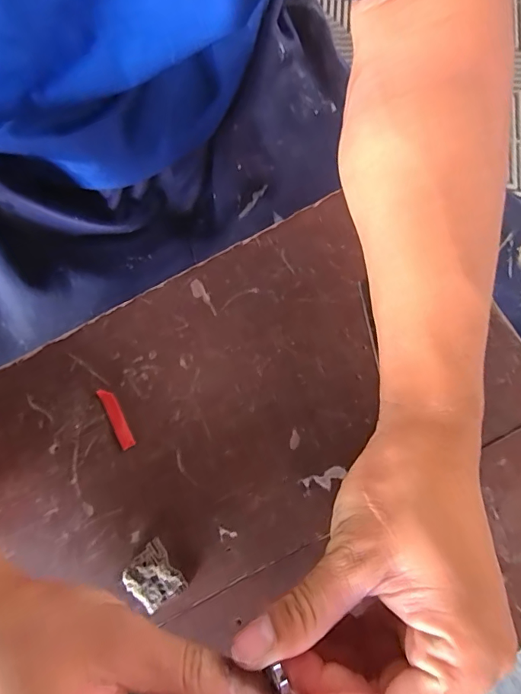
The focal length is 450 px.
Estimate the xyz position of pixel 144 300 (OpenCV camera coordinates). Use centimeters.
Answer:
(-7.0, -2.8, 26.9)

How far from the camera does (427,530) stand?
0.552ft

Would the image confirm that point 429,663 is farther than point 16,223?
No

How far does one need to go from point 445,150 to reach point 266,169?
0.715 feet

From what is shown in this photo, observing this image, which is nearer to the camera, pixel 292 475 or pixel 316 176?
pixel 292 475

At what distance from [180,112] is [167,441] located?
0.282 meters

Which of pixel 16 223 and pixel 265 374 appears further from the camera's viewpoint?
pixel 16 223

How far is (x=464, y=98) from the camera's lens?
0.216 meters

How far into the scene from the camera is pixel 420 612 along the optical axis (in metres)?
0.161

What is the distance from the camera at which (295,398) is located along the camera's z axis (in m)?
0.251

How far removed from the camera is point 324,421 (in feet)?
0.811

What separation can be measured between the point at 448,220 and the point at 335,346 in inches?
3.45

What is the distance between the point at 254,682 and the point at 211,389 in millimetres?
136

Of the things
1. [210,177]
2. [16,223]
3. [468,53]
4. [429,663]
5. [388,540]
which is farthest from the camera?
[210,177]

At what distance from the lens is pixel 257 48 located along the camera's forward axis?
1.289 feet

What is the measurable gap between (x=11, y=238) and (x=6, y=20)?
0.581 ft

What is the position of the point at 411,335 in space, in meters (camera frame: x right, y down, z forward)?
(0.069, -0.005, 0.206)

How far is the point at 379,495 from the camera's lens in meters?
0.181

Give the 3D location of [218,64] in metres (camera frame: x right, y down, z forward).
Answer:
(-0.034, -0.225, 0.357)

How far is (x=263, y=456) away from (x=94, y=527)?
9.9 cm

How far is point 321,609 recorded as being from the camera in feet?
0.564

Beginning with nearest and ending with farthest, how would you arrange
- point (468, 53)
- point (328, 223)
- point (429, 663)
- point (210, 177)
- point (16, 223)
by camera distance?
point (429, 663)
point (468, 53)
point (328, 223)
point (16, 223)
point (210, 177)

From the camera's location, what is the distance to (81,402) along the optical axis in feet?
0.848
